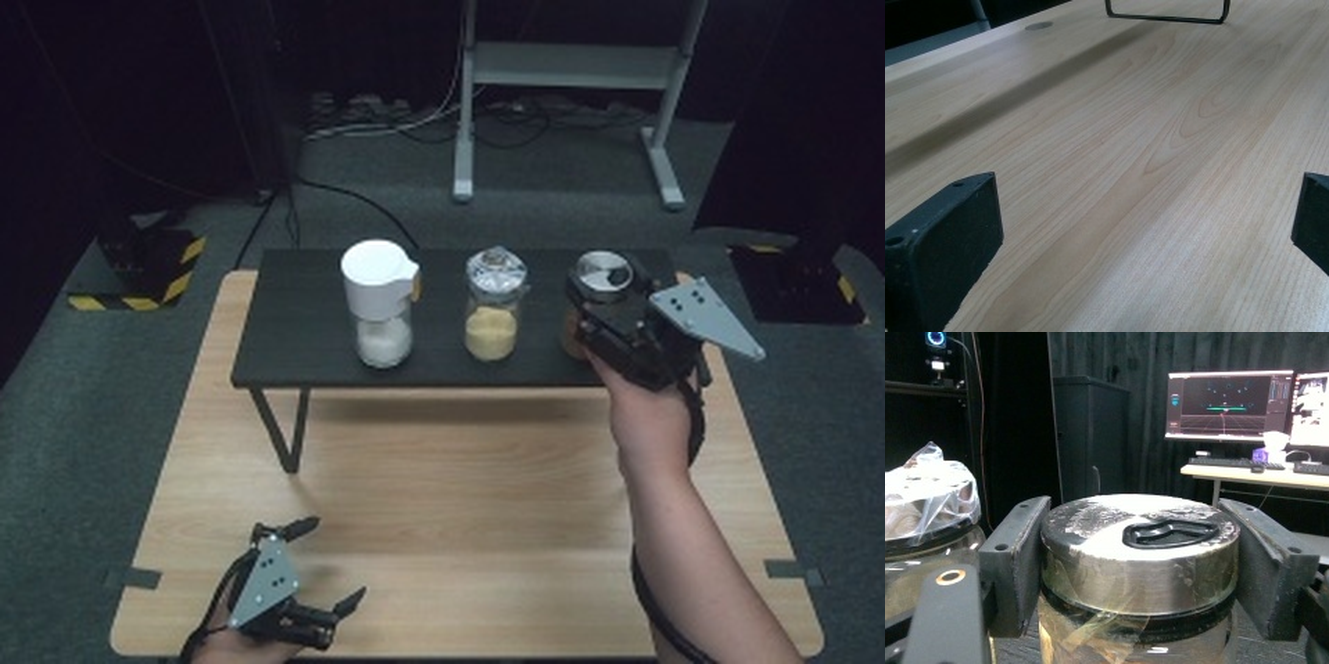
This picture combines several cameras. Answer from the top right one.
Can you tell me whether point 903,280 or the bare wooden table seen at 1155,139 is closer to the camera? Point 903,280.
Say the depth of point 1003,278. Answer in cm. 14.3 cm.
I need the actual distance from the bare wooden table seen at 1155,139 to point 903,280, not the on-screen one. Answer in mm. 176 mm.
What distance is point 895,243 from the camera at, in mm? 61 mm.
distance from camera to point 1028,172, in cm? 20.3 cm.
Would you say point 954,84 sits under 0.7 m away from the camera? Yes.
